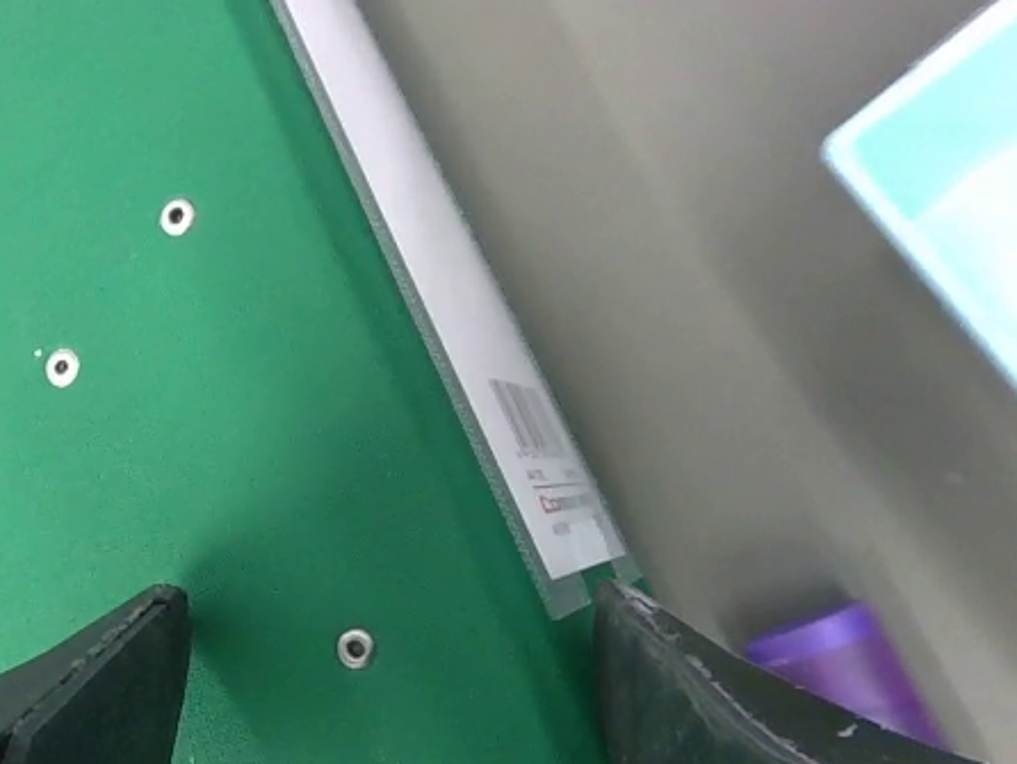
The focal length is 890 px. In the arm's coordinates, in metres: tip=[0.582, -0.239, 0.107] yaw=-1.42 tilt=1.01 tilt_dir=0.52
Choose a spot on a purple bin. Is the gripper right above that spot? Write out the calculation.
Purple bin: at (837, 657)
Going straight down, the gripper lands at: (386, 604)
Offset right in the picture ~ 0.063 m
Offset up in the picture ~ -0.013 m
Picture right, in the arm's axes = (cos(yaw), sin(yaw)) = (cos(-1.42), sin(-1.42)) = (0.150, -0.989)
Picture up, in the arm's axes = (-sin(yaw), cos(yaw)) = (0.989, 0.150)
Move = offset right * picture right + offset up * picture up = 0.063 * (0.150, -0.989) + (-0.013) * (0.989, 0.150) = (-0.003, -0.064) m
Goal = tip + move = (0.582, -0.239) + (-0.003, -0.064) = (0.579, -0.303) m
Distance to move = sqrt((-0.003)**2 + (-0.064)**2) = 0.064 m
Lined up (within 0.02 m)? 0.064 >= 0.02, so no
